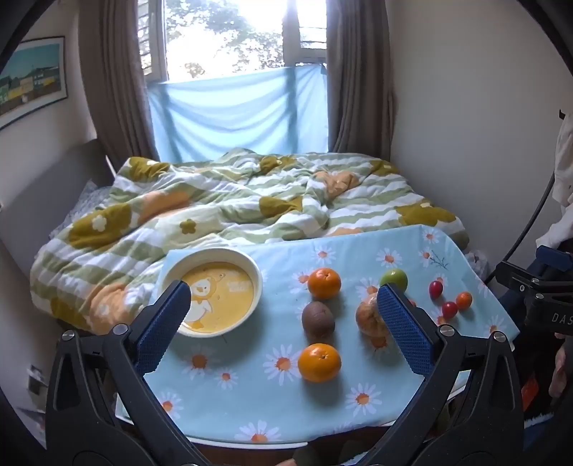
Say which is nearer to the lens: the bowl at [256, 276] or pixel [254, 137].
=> It's the bowl at [256, 276].
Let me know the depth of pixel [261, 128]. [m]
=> That's 1.512 meters.
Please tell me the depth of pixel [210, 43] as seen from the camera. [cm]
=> About 110.8 centimeters.
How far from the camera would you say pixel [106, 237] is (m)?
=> Maybe 0.712 meters.
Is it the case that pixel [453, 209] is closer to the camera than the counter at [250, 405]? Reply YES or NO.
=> NO
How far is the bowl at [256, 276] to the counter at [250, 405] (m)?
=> Straight line: 0.224 meters.
